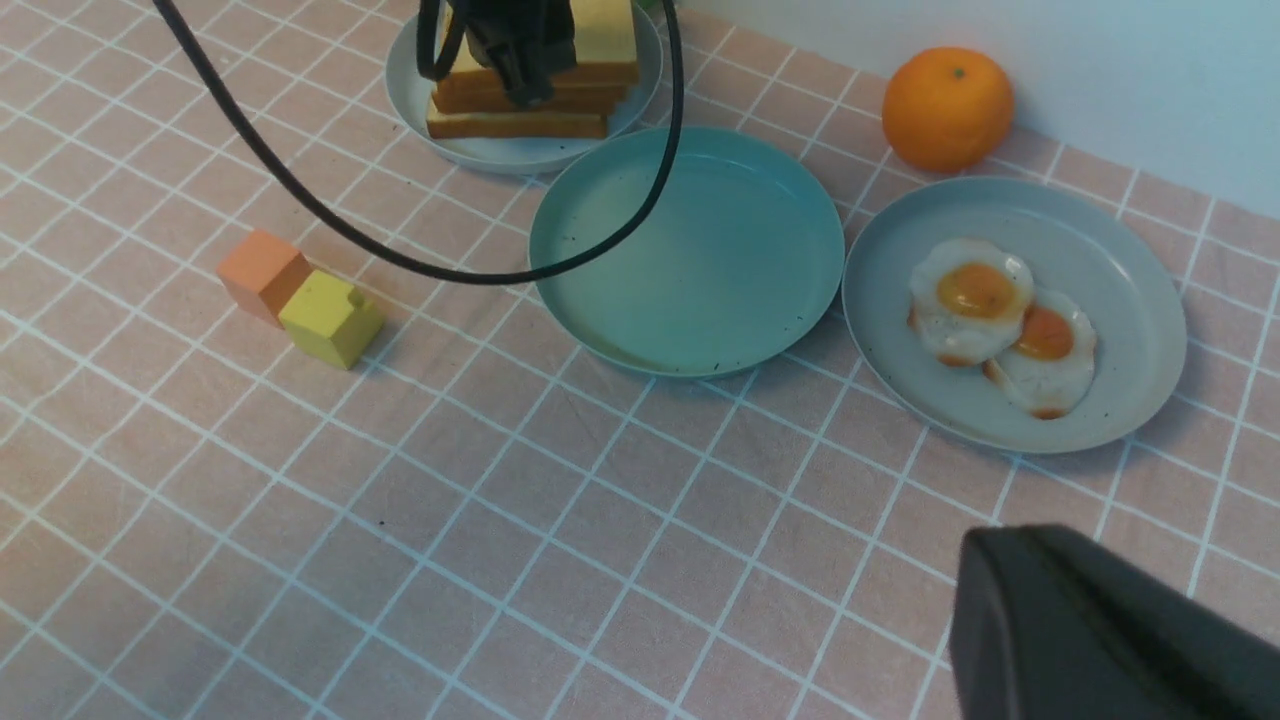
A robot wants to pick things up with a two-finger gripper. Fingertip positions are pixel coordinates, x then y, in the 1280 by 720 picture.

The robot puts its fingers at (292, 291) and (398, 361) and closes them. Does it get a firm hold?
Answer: No

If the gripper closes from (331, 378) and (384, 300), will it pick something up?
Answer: Yes

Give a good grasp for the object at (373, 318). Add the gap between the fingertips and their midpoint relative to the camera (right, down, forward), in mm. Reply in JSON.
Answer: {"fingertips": [[300, 378], [377, 286]], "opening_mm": 71, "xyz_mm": [-182, -26, 518]}

